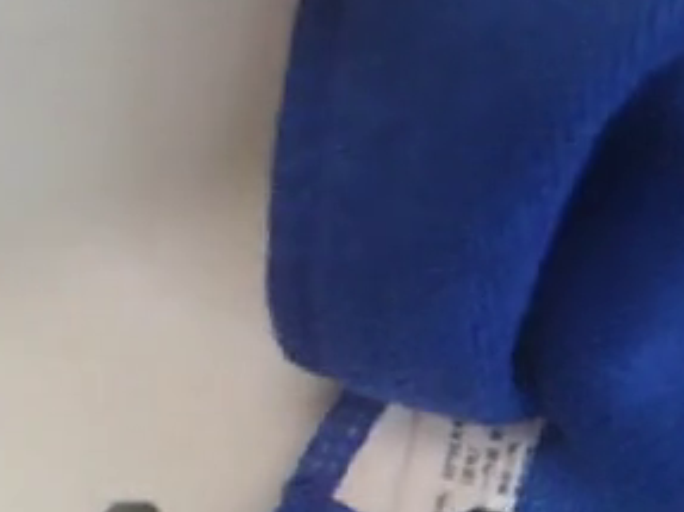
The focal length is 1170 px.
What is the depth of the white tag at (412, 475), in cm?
14.7
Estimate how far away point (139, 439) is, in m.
0.143
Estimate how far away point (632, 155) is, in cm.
14.3
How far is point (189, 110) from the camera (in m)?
0.147
